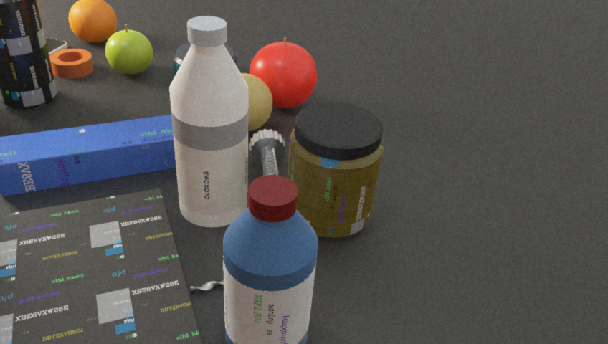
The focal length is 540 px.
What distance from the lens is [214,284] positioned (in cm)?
43.2

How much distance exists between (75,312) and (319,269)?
0.636 feet

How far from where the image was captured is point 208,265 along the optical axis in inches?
17.93

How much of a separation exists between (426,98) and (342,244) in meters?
0.320

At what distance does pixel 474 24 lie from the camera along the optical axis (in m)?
0.973

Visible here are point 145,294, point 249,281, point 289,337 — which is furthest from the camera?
point 145,294

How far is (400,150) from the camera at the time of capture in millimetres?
620

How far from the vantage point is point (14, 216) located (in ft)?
1.507

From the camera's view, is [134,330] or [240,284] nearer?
[240,284]

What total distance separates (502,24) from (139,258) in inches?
32.17

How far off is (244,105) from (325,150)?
0.077 meters

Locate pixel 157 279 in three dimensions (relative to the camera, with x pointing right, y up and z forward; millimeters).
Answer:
(-113, -83, 414)

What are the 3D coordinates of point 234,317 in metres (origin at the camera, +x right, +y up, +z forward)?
(-0.047, -0.098, 0.360)

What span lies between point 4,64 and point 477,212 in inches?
21.03

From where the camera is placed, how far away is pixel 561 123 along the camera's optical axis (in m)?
0.699

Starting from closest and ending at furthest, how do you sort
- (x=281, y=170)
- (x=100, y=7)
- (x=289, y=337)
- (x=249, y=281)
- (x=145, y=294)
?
(x=249, y=281), (x=289, y=337), (x=145, y=294), (x=281, y=170), (x=100, y=7)

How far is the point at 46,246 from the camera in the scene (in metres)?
0.434

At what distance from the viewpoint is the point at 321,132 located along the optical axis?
0.445 metres

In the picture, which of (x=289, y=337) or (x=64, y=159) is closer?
(x=289, y=337)

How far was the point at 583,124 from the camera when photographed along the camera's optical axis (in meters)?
0.701

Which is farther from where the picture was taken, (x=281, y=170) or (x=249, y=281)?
(x=281, y=170)

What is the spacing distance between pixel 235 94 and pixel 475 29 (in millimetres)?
668

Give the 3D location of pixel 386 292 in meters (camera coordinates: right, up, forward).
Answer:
(0.069, -0.101, 0.445)
